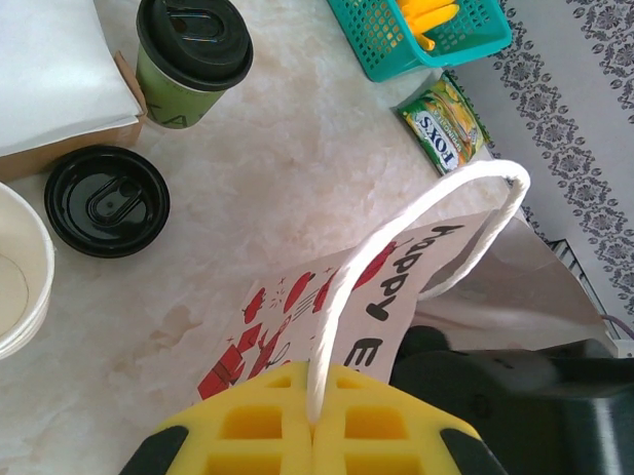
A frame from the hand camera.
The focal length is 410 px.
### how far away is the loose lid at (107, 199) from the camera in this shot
It's 0.330 metres away.

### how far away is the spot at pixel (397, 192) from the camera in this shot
It's 0.546 metres away.

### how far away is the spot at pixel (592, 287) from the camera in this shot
It's 0.767 metres away.

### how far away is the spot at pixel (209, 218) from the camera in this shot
It's 0.393 metres away.

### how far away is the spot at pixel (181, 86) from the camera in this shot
It's 0.305 metres away.

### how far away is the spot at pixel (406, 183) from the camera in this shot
It's 0.560 metres away.

